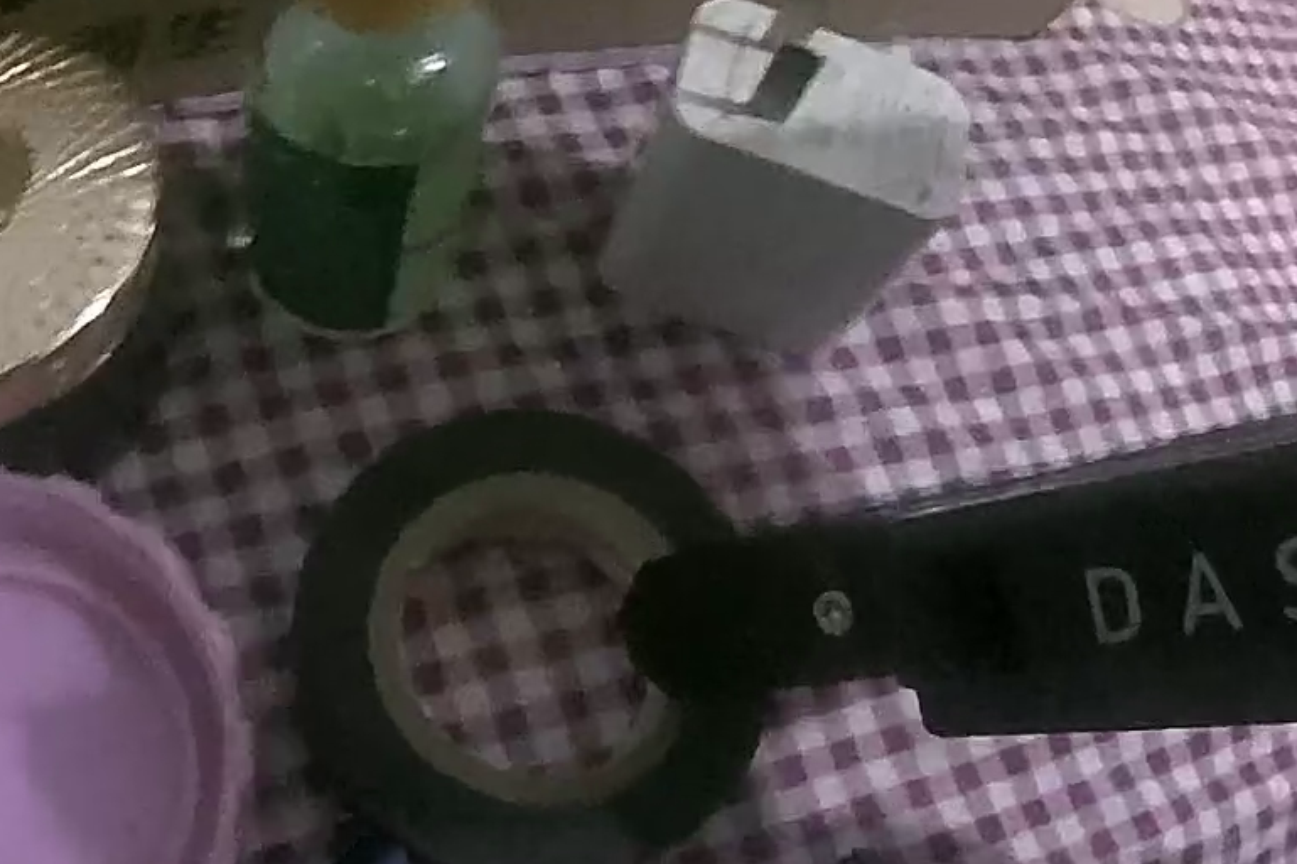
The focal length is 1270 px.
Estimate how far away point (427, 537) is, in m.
0.17
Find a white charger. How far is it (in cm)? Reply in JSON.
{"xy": [795, 167], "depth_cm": 16.1}
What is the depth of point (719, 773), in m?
0.16
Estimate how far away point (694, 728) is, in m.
0.17
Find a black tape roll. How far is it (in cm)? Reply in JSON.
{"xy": [523, 473], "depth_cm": 17.2}
